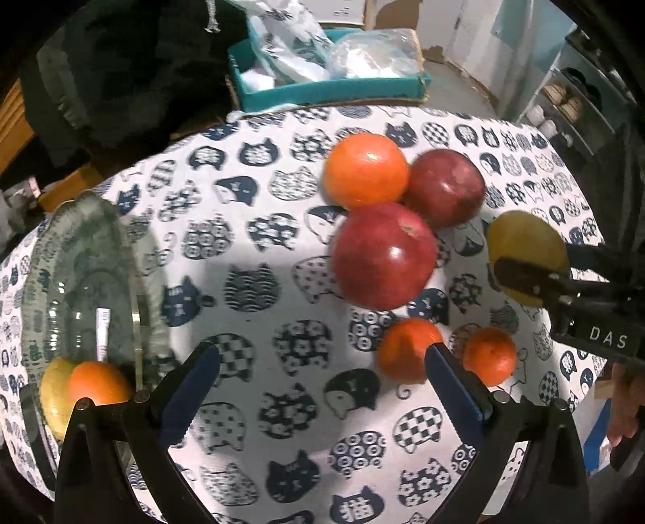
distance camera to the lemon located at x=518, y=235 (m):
0.12
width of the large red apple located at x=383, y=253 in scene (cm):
6
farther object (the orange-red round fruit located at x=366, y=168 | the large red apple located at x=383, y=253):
orange-red round fruit
